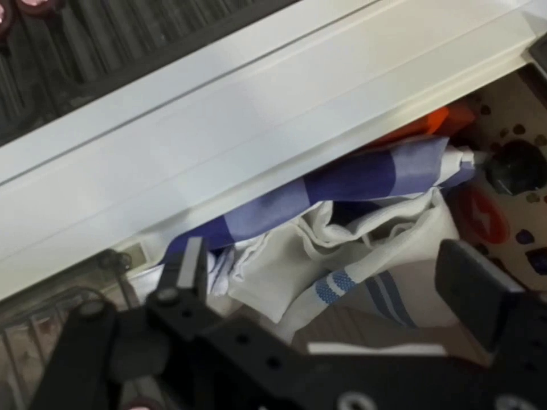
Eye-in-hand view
farther one between the surface at <325, 176> and the blue-striped white cloth @ <424, 239> ... The blue-striped white cloth @ <424, 239>
measured distance the white ledge @ <196, 154> to the blue-striped white cloth @ <424, 239> ... 149 mm
the white ledge @ <196, 154> depth value ... 163 mm
the surface at <400, 154> z-depth ... 203 mm
sensor-to-surface at <65, 124> distance ... 171 mm
3D dist the surface at <65, 124> to the surface at <157, 374> ... 114 mm
